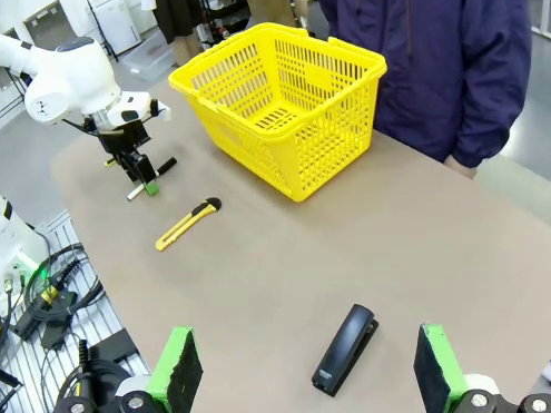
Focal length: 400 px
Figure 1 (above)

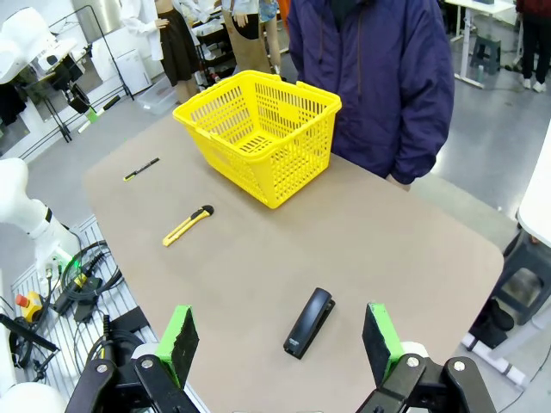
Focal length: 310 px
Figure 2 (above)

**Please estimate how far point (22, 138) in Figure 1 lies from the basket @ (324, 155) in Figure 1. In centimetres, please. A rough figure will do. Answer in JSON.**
{"estimate_cm": 368}

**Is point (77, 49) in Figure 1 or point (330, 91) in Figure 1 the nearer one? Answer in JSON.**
{"estimate": "point (77, 49) in Figure 1"}

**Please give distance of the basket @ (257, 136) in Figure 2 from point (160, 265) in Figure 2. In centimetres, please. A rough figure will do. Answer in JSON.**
{"estimate_cm": 47}

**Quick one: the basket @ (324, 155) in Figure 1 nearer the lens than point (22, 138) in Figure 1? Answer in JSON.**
{"estimate": true}

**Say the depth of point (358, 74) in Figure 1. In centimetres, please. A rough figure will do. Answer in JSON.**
{"estimate_cm": 67}

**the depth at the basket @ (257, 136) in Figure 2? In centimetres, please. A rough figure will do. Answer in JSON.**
{"estimate_cm": 90}

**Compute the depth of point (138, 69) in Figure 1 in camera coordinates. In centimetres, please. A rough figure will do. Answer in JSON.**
{"estimate_cm": 328}

